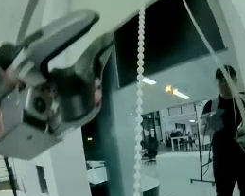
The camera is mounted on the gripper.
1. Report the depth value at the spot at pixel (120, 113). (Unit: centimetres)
98.3 cm.
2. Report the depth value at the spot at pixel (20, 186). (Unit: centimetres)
167.0 cm.
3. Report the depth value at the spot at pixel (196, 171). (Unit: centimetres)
221.8 cm.
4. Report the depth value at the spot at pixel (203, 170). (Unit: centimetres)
215.3 cm.
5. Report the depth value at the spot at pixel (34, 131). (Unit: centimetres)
13.7 cm.
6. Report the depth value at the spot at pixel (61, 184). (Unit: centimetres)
57.9 cm.
